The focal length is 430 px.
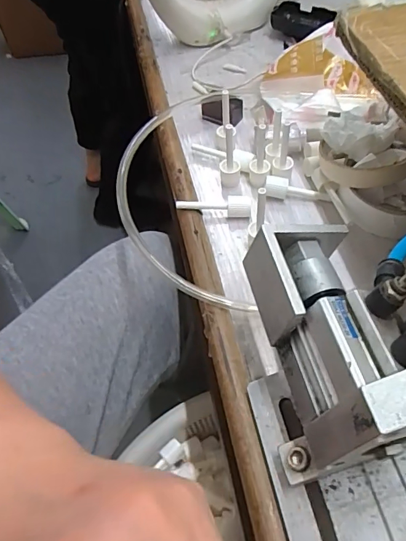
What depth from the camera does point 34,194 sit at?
148.1 cm

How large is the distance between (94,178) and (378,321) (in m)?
1.327

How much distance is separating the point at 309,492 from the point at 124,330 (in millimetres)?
214

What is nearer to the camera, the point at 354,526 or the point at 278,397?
the point at 354,526

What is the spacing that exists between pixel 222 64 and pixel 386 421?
1.512 ft

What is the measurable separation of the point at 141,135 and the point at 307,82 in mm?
185

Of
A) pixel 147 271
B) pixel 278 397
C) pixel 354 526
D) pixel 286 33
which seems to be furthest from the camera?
pixel 286 33

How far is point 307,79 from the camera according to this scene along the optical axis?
0.425 meters

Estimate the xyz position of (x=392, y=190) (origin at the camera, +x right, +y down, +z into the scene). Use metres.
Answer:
(0.169, -0.072, 0.366)

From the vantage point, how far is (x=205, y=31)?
0.513 metres

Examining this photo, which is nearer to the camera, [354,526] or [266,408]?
[354,526]

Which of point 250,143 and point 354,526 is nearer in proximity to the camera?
point 354,526

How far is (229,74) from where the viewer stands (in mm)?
501

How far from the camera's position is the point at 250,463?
0.262 meters

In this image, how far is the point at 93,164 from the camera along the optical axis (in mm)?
1413

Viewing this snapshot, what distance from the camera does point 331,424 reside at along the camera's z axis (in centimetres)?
20.3

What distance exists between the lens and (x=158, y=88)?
0.475 meters

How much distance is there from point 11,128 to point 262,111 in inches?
69.71

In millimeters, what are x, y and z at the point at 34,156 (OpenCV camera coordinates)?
(-678, -475, 1756)

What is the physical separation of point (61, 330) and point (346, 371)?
27.2 centimetres

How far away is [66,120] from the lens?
1697 millimetres

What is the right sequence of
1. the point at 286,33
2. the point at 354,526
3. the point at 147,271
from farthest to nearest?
1. the point at 286,33
2. the point at 147,271
3. the point at 354,526

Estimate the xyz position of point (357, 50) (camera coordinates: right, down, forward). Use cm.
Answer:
(10.7, -15.2, 27.5)
